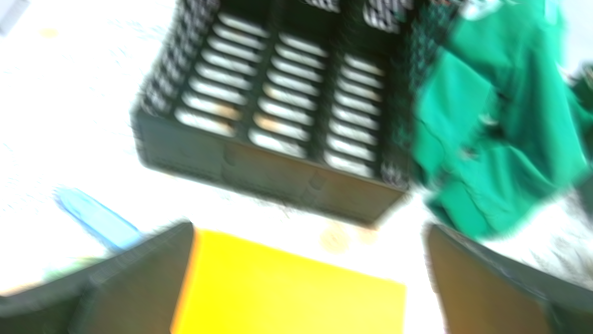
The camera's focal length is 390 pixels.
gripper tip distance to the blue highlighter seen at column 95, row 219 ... 27.3 centimetres.
